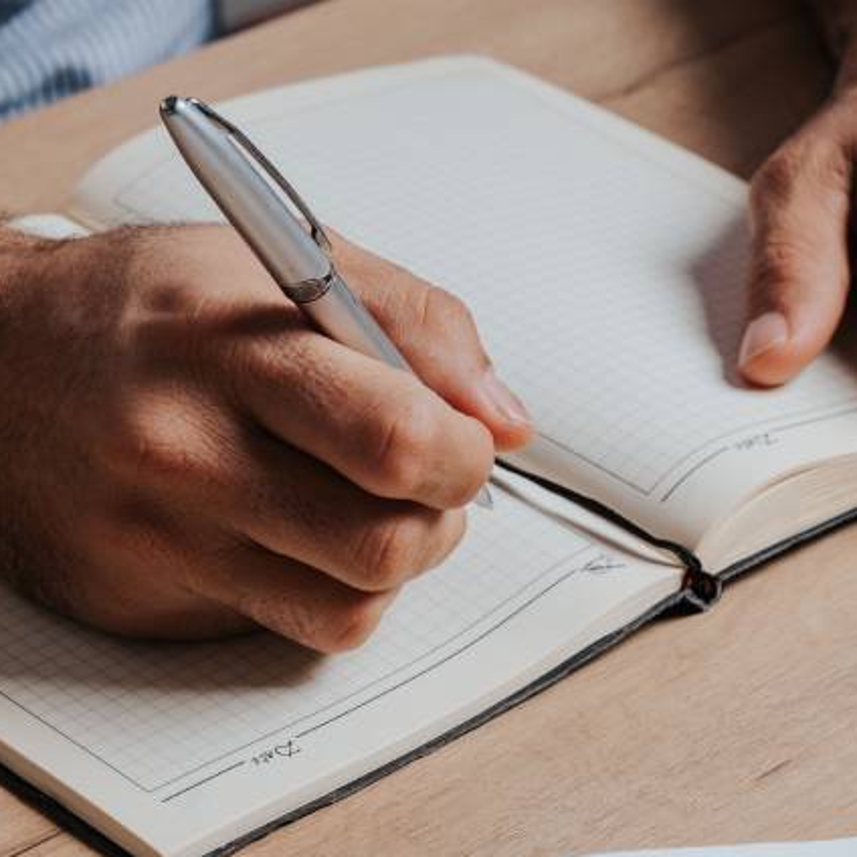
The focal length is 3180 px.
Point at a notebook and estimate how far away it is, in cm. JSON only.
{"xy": [528, 564], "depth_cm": 75.9}
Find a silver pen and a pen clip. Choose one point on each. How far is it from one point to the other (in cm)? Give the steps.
Silver pen: at (277, 229), depth ≈ 69.7 cm
Pen clip: at (267, 170), depth ≈ 70.5 cm
Offset in the image plane ≈ 1.4 cm
Depth offset = 70.5 - 69.7 = 0.8 cm
Straight-line distance = √(offset in the image plane² + depth offset²) = √(1.4² + 0.8²) = 1.6 cm
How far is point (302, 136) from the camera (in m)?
0.91
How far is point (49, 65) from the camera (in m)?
1.03
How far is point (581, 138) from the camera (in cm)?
92.0
